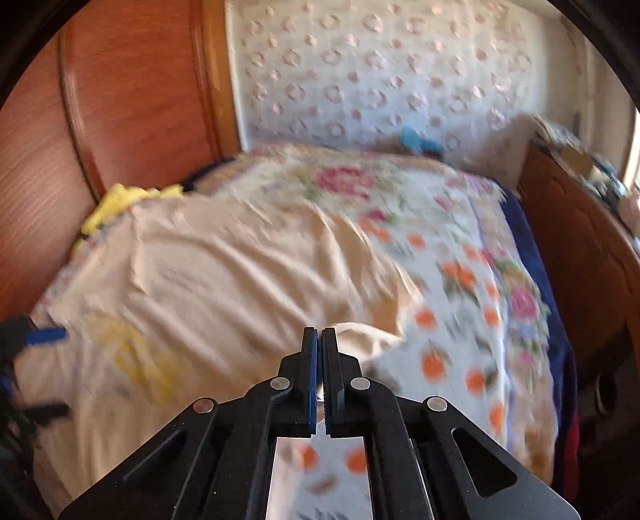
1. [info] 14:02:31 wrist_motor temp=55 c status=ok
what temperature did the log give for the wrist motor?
the log gave the wrist motor temperature as 55 c.
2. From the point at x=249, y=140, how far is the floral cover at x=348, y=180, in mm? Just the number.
1469
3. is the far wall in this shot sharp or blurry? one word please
blurry
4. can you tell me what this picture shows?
a black gripper points toward a bed with floral and fruit-patterned bedding and a crumpled pale peach cloth on top, with wooden furniture on both sides and a patterned wall behind.
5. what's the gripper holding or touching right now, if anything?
it doesn't look like it's holding anything, the jaws are closed with nothing visible between them.
